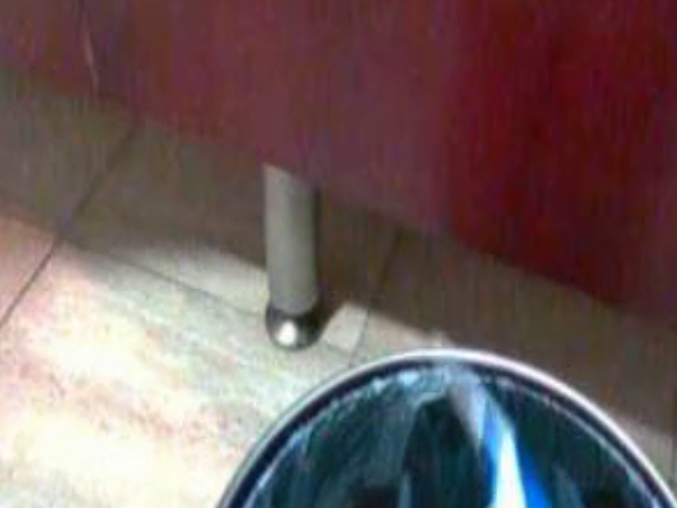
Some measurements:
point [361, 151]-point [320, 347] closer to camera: Point [361, 151].
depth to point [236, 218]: 72.2cm.
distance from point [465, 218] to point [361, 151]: 7.2cm.
